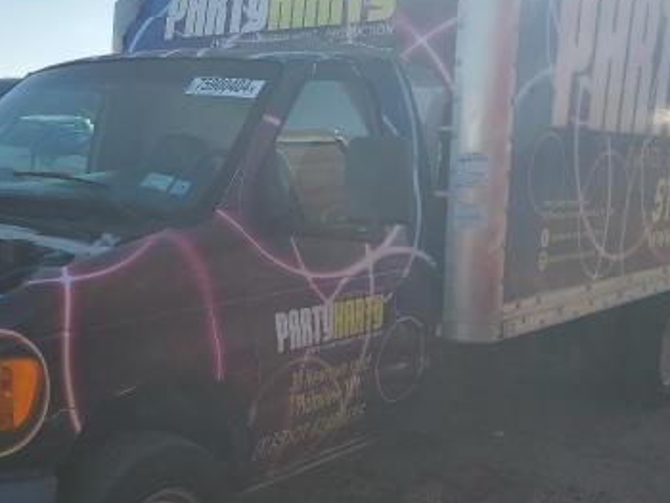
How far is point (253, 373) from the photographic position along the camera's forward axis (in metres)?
3.35

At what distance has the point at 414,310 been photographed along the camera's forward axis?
420cm

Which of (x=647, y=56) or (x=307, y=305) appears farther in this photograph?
(x=647, y=56)

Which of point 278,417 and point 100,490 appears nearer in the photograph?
point 100,490

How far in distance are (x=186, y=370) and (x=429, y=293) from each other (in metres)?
1.60

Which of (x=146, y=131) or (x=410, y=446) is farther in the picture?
(x=410, y=446)

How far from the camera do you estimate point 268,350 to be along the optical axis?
3.41m

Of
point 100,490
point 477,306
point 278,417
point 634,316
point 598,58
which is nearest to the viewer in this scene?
point 100,490

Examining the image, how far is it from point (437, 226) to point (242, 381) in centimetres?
153

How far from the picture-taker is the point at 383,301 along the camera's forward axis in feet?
13.1

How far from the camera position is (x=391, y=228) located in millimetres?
3997

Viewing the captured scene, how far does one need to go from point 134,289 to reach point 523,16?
8.28 feet

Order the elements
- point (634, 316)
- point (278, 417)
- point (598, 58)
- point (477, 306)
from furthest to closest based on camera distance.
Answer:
point (634, 316) → point (598, 58) → point (477, 306) → point (278, 417)

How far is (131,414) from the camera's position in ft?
9.83

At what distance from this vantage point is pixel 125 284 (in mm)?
2829

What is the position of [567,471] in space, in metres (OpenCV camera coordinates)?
(1.38, 1.31, 5.44)

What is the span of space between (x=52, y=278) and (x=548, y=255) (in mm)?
2999

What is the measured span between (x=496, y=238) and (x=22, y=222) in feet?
7.34

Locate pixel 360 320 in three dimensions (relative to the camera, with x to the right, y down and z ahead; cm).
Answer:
(11, 30, 387)

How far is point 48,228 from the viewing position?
315cm

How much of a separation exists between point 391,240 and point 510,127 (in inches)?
34.5

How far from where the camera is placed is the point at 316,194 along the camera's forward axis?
3797 millimetres

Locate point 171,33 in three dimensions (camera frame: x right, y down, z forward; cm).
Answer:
(-105, -141, 563)
